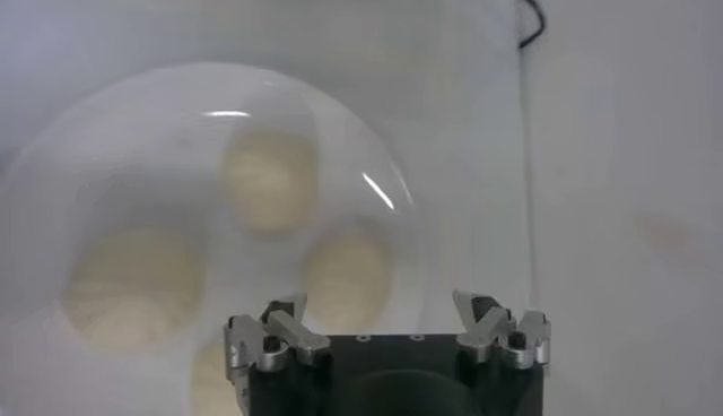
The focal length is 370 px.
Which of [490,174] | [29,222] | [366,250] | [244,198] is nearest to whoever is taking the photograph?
[29,222]

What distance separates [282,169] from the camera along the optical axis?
1.057 feet

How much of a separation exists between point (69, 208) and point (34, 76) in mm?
93

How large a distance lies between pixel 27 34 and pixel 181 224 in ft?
0.524

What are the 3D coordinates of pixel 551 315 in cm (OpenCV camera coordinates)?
(22.9, 12.3, 45.2)

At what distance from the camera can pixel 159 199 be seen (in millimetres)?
273

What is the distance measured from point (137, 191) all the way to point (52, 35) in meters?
0.120

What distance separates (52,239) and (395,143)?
0.298 meters

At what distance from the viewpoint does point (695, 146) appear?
0.343m

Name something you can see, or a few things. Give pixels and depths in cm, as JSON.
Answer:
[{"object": "plate", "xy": [136, 147], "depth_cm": 26.9}, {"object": "baozi", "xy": [348, 277], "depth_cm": 34.2}]

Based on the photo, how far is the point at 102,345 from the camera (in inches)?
9.65

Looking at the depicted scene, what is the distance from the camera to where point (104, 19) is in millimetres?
273

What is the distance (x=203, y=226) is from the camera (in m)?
0.286

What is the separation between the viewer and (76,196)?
0.248 metres

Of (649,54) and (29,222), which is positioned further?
(649,54)

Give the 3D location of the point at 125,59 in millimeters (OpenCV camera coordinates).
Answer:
(-180, -117, 277)

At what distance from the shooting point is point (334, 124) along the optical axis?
350 mm

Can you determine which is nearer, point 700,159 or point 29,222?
point 29,222
